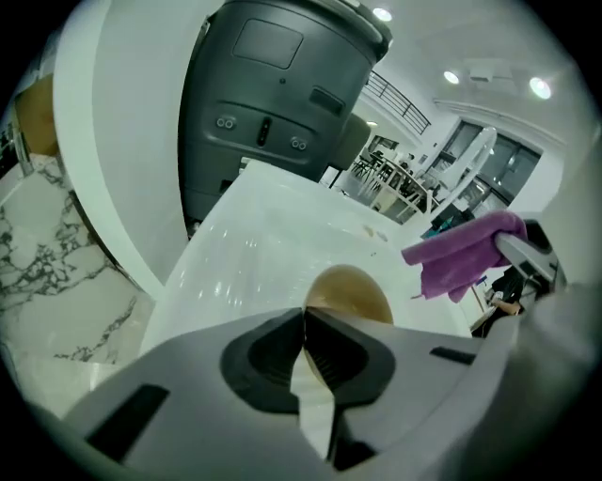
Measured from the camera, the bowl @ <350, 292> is 14.4 cm away.
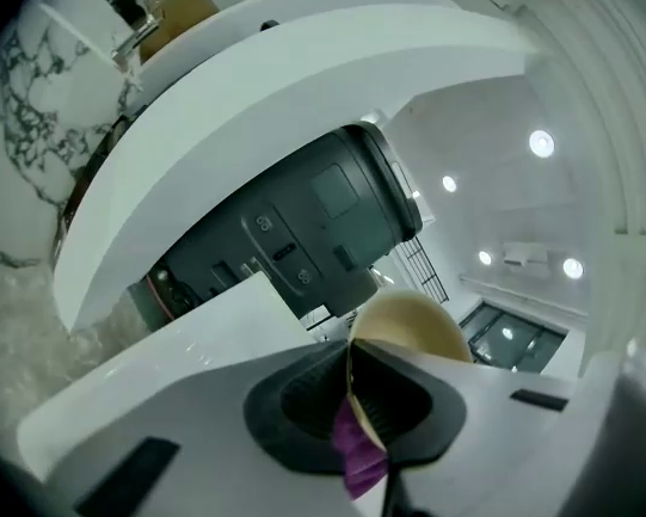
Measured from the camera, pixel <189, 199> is 37.6 cm away.
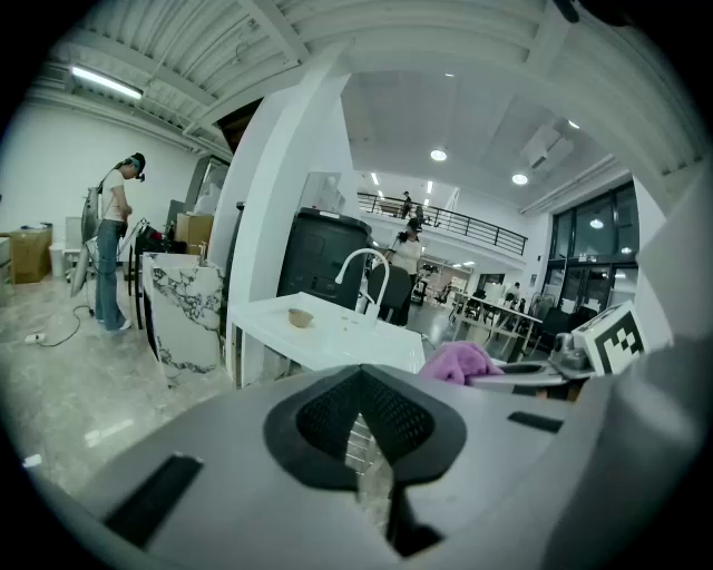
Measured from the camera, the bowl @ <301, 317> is 64.7 cm away.
